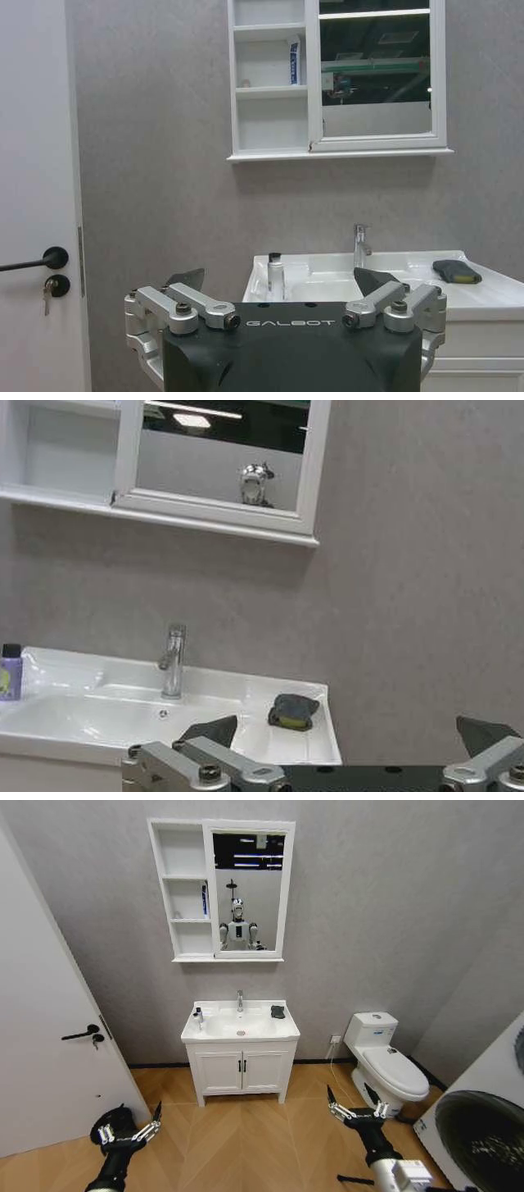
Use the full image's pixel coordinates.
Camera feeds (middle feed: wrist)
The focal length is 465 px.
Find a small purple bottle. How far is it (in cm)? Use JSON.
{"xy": [10, 672], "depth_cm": 93.3}
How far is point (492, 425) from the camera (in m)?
1.114
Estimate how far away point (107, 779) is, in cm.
74.9
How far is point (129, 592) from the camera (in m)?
1.143
